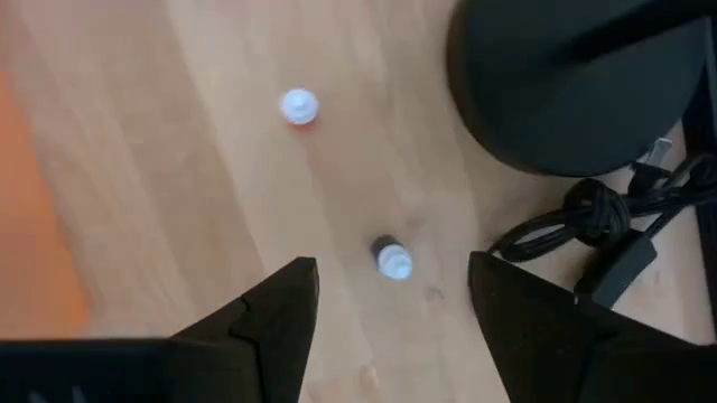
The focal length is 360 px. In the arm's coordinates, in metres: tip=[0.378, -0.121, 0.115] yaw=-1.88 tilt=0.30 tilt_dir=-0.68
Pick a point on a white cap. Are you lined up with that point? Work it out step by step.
White cap: pixel (391, 260)
Where the gripper would land: (357, 218)
Offset right in the picture ≈ 0.015 m
Offset up in the picture ≈ -0.018 m
Picture right, in the arm's axes = (cos(yaw), sin(yaw)) = (cos(-1.88), sin(-1.88)) = (-0.304, -0.953)
Picture up, in the arm's axes = (-sin(yaw), cos(yaw)) = (0.953, -0.304)
Move = offset right × picture right + offset up × picture up = 0.015 × (-0.304, -0.953) + (-0.018) × (0.953, -0.304) = (-0.022, -0.009) m
Goal = tip + move = (0.378, -0.121) + (-0.022, -0.009) = (0.356, -0.130) m
Length of the move = √((-0.022)² + (-0.009)²) = 0.024 m
Lined up (within 0.02 m)? 0.024 ≥ 0.02, so no
